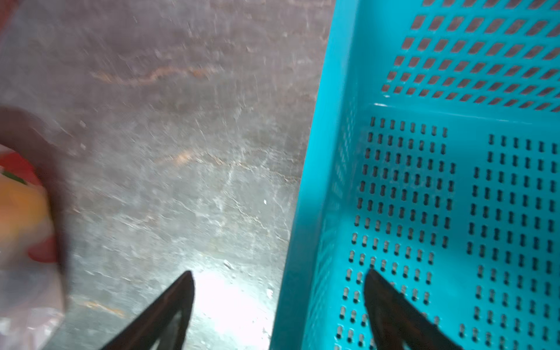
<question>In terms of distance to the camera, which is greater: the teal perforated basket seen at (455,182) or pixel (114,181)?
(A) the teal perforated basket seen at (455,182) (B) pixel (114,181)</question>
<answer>B</answer>
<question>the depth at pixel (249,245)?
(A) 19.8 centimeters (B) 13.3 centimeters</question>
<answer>A</answer>
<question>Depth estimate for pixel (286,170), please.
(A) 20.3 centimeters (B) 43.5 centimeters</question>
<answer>A</answer>
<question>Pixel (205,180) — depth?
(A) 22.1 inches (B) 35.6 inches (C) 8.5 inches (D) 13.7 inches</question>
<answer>C</answer>
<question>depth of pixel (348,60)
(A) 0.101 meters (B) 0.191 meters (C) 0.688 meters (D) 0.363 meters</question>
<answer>A</answer>
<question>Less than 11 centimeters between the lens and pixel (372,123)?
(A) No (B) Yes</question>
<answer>A</answer>
